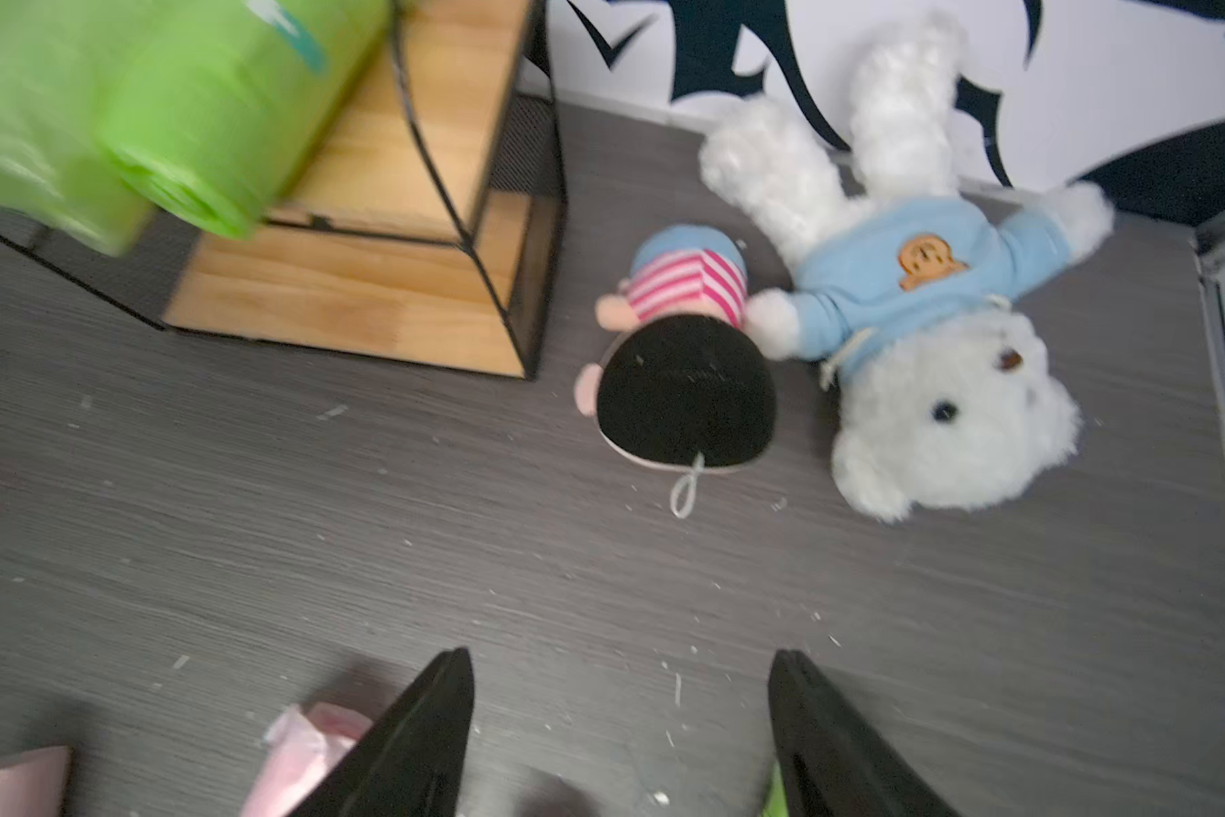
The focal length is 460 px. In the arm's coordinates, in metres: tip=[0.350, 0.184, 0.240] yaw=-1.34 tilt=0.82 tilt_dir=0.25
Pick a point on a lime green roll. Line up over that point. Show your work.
Lime green roll: pixel (229, 94)
Spot straight below the gripper: (636, 619)
Error right in the image ≈ -0.148 m
Error up in the image ≈ 0.171 m
Image right, in the arm's axes = (cos(yaw), sin(yaw)) = (cos(-1.34), sin(-1.34)) = (0.229, -0.973)
Image up, in the arm's axes = (-sin(yaw), cos(yaw)) = (0.973, 0.229)
Move = error right · image right + error up · image up = -0.148 · (0.229, -0.973) + 0.171 · (0.973, 0.229) = (0.132, 0.183) m
Target = tip + move = (0.350, 0.184) + (0.132, 0.183) = (0.482, 0.367) m
Length of the move = √(0.132² + 0.183²) = 0.226 m
Lined up already (within 0.02 m)? 0.226 ≥ 0.02, so no
